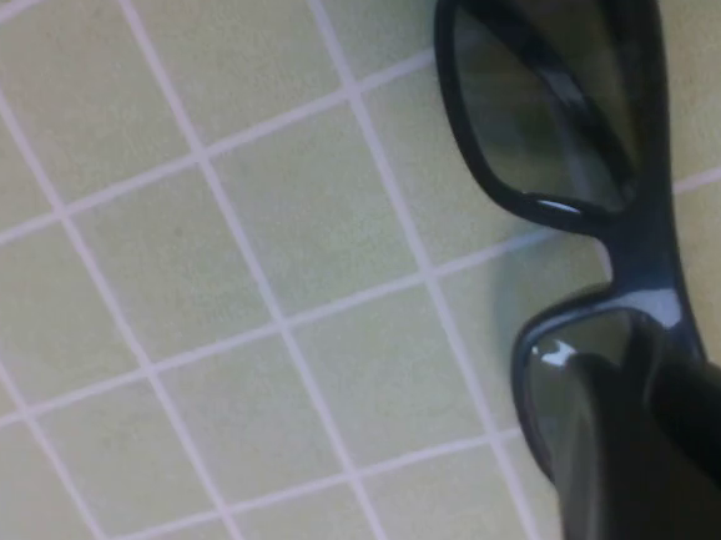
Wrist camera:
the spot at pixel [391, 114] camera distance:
18.6 cm
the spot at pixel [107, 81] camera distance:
18.8 cm
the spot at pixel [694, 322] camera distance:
18.3 cm
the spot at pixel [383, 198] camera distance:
19.2 cm
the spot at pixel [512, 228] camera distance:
19.0 cm
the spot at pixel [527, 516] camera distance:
21.3 cm
